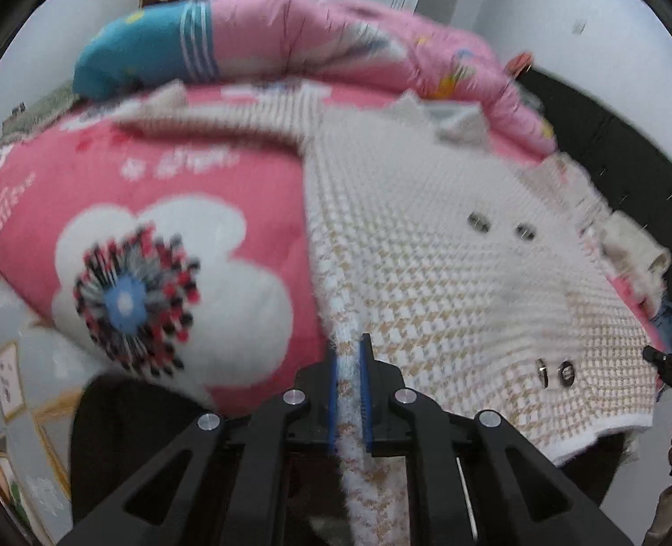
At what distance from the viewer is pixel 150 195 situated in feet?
0.72

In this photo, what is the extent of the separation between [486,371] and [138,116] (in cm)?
52.3

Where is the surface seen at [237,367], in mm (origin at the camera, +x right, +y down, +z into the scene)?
(-68, 65, 172)

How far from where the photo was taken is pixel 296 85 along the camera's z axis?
1.817 ft

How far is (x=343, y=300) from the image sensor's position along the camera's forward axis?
5.85 inches

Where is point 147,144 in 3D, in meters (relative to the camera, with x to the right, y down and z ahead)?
(-0.262, -0.180, 0.281)

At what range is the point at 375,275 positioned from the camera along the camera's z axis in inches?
7.42

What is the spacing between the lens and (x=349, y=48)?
54.4cm

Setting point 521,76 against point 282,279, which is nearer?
point 282,279

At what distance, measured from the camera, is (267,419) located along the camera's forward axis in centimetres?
6.8

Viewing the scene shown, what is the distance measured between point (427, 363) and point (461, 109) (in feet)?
1.75

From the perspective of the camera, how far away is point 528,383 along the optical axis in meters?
0.17

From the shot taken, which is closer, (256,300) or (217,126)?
(256,300)

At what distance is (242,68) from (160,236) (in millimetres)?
607

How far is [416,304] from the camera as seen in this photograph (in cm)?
18.6

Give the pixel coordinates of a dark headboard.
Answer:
(609, 140)

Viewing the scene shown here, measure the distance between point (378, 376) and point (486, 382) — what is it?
130mm

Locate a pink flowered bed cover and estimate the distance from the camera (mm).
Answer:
[174,229], 200 mm

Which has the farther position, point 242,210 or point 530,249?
point 530,249
